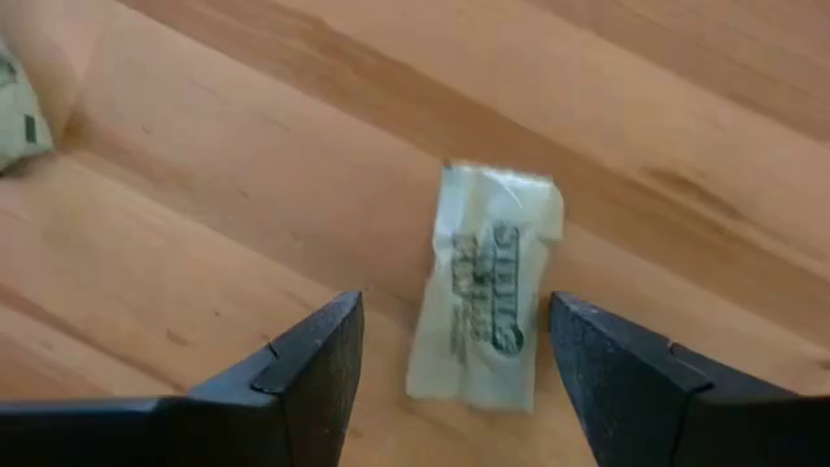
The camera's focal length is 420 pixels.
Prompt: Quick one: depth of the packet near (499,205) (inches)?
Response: Around 4.3 in

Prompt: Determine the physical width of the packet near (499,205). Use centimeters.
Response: Around 2.8 cm

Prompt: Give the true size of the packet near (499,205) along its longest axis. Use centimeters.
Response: Around 6.2 cm

